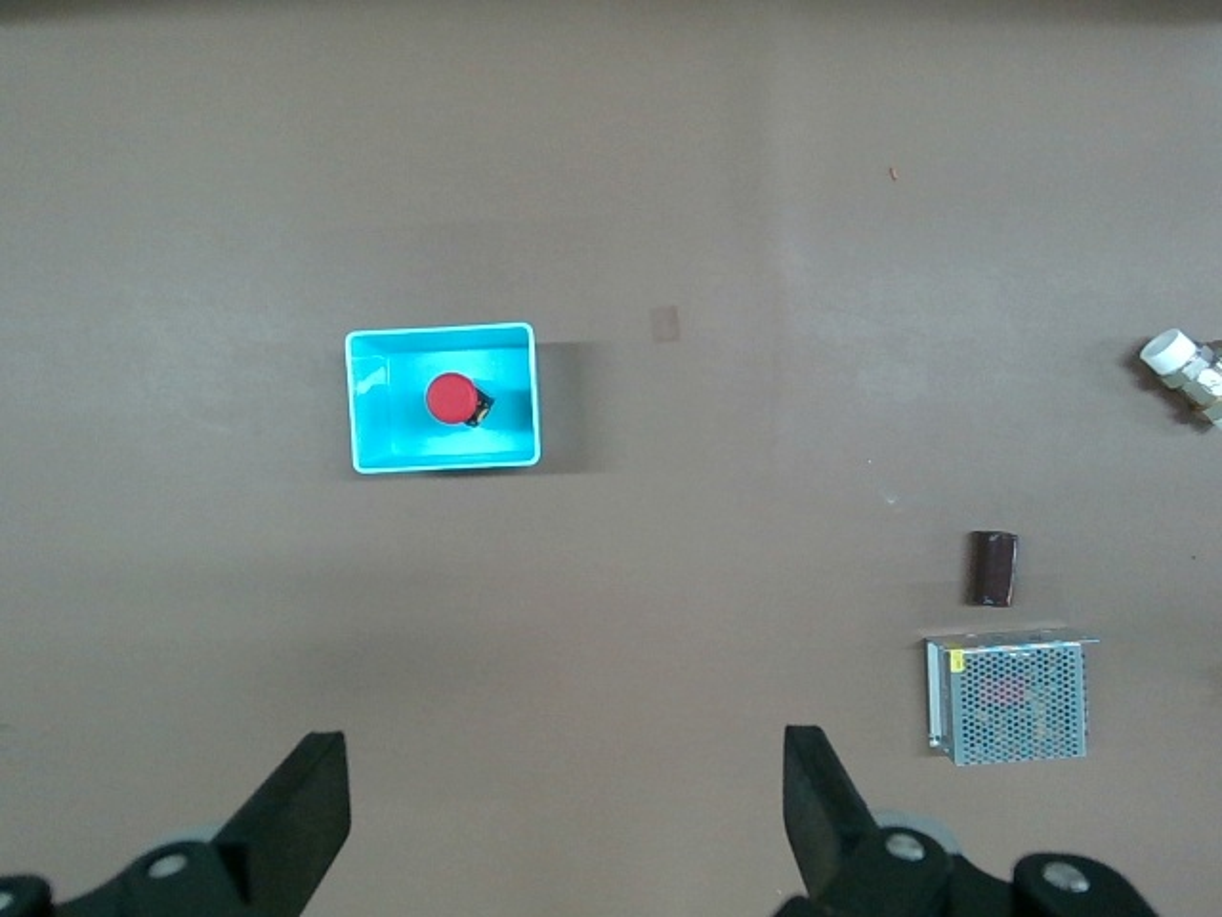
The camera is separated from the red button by 55.4 centimetres.
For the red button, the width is 3.8 centimetres.
